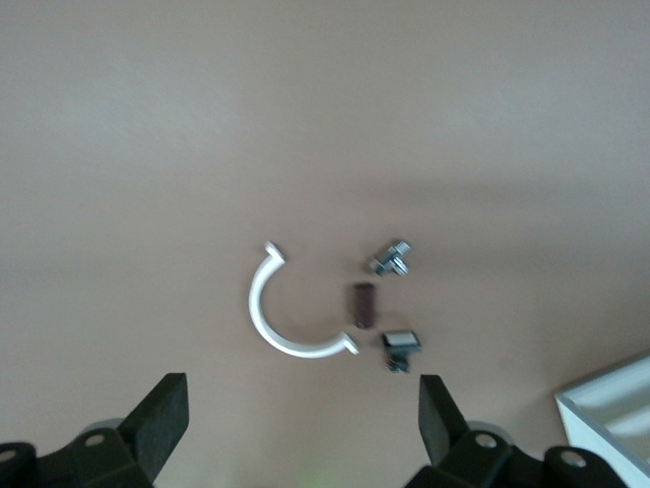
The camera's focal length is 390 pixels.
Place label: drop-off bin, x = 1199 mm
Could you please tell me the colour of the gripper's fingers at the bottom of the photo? Black
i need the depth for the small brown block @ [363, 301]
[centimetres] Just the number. 55.3
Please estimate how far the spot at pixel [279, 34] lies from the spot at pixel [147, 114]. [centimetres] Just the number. 19.1
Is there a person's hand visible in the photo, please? No, there isn't.
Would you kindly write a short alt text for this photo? A gripper's view of a few small parts lying on a plain surface, with part of a box at the lower right.
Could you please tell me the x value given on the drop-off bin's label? The label gives an x value of 1199 mm.
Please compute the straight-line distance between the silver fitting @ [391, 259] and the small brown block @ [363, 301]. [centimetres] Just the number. 7.1
